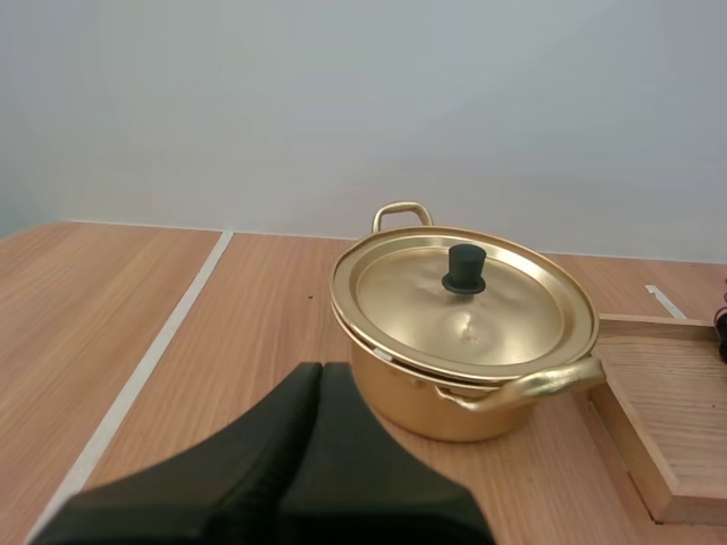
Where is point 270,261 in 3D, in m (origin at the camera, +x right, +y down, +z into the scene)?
(-0.100, -0.004, 0.454)

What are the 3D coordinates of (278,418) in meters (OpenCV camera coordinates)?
(-0.017, 0.029, 0.083)

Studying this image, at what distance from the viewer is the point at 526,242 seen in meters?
0.501

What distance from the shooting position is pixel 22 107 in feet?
1.416

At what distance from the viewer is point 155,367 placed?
12.39 inches

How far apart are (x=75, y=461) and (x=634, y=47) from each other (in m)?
0.528

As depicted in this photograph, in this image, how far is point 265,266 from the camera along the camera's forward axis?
444 millimetres

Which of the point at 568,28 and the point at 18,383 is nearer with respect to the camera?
the point at 18,383

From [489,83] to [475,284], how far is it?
22.9 centimetres

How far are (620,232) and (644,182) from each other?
0.059 m

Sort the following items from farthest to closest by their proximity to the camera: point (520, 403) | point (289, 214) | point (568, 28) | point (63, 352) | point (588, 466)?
point (289, 214) > point (568, 28) > point (63, 352) > point (588, 466) > point (520, 403)

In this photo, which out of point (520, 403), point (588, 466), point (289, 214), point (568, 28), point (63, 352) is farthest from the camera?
point (289, 214)

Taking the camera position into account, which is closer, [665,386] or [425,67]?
[665,386]

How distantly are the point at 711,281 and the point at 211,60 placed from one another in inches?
21.98

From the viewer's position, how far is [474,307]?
269 mm

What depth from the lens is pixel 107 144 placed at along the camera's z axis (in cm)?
45.0

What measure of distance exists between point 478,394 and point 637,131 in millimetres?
356

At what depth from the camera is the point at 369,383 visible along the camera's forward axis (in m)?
0.276

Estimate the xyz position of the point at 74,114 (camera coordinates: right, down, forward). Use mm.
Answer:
(-291, -150, 434)

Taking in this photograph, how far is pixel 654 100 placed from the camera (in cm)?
41.8

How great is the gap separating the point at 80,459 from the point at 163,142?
312 millimetres

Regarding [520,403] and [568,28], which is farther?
[568,28]

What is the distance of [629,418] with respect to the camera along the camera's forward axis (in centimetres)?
26.9
